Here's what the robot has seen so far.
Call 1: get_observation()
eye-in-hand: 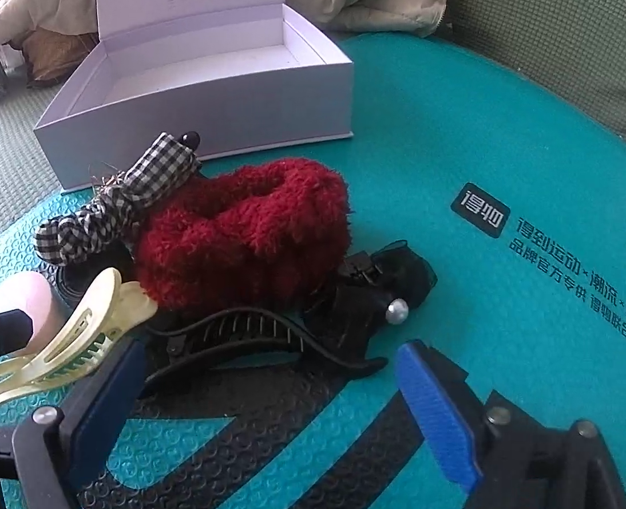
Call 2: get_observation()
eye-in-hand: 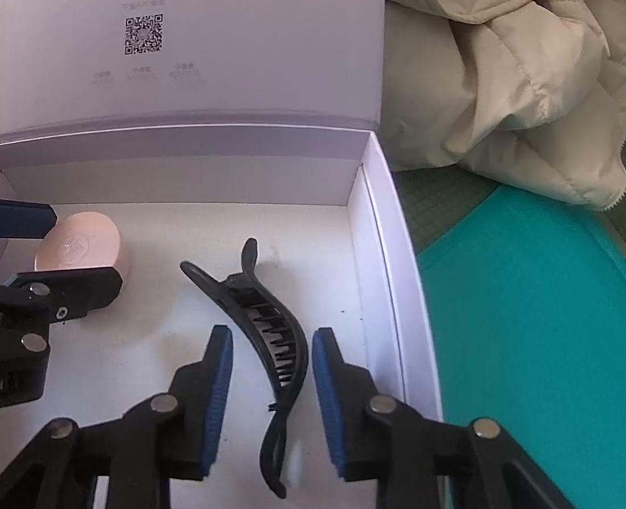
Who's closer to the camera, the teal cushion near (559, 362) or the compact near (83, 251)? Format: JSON {"value": "compact"}
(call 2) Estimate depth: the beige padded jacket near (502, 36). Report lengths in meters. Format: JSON {"value_m": 0.166}
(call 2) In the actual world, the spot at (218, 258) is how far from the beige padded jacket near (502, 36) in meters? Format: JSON {"value_m": 0.219}
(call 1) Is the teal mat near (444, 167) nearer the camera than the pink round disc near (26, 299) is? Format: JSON {"value": false}
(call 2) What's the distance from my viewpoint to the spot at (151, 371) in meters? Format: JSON {"value_m": 0.141}
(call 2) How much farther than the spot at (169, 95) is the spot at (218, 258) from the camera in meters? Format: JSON {"value_m": 0.035}
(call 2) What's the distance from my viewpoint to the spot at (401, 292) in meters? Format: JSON {"value_m": 0.129}
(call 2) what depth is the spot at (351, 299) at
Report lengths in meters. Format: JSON {"value_m": 0.173}
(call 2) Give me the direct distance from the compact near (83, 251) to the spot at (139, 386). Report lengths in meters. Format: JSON {"value_m": 0.070}
